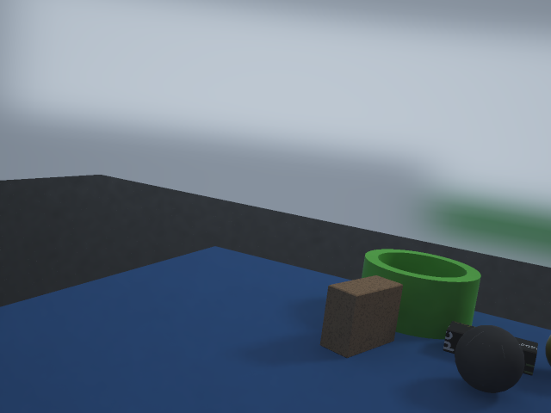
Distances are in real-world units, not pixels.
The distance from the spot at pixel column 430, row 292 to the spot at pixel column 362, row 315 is 80 mm.
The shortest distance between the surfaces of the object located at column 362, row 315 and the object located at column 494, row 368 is 57 mm.
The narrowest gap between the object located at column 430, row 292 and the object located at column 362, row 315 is 18 mm.
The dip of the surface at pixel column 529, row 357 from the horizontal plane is 89 deg.
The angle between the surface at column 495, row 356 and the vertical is 26 deg.
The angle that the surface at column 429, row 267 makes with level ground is 90 deg.
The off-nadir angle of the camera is 81 deg.
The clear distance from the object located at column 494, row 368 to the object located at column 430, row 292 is 60 mm.
